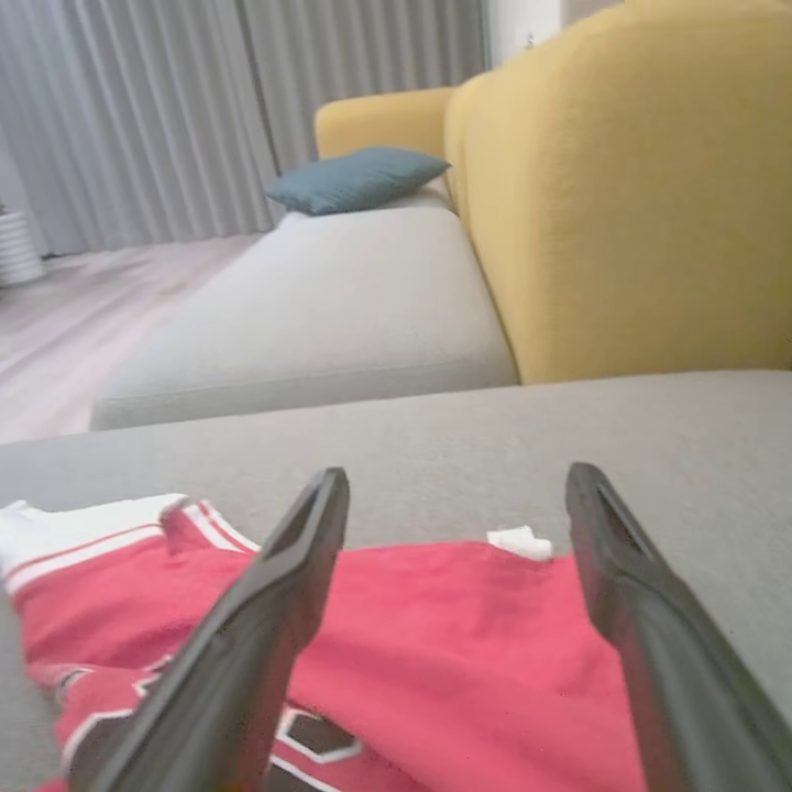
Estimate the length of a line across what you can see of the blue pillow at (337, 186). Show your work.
Physical size: about 54.0 cm
Endpoints: (278, 203), (439, 158)
Apparent size = sqrt((439 - 278)^2 + (203 - 158)^2) = 167 px
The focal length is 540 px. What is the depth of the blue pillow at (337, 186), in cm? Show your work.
Distance from the camera = focal length * physical size / apparent size = 540 * 54.0 / 167 = 174.6 cm
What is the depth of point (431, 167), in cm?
170.5
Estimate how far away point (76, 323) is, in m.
2.188
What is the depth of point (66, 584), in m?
0.273
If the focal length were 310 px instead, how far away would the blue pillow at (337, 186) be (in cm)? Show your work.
Distance from the camera = focal length * physical size / apparent size = 310 * 54.0 / 167 = 100.2 cm
